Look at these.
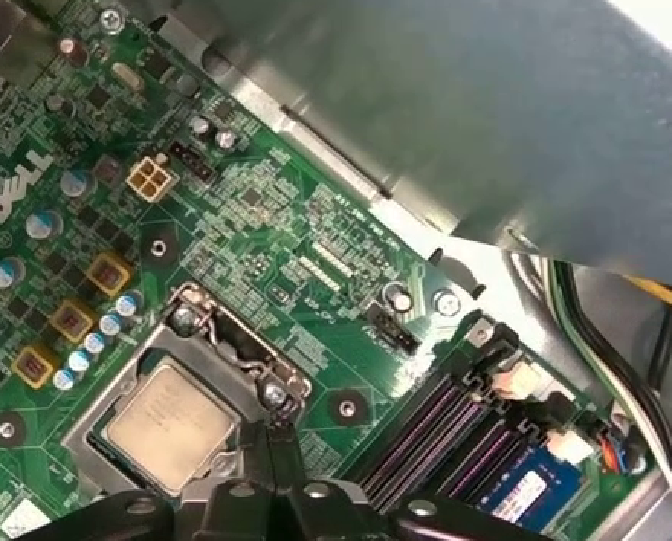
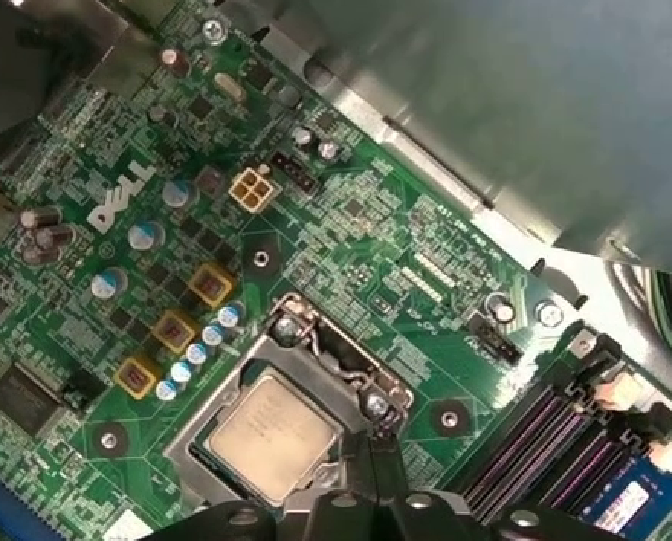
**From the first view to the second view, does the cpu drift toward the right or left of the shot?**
Right

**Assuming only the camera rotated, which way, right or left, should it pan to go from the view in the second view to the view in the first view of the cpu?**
Right

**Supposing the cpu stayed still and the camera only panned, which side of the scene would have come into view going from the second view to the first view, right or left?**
Right

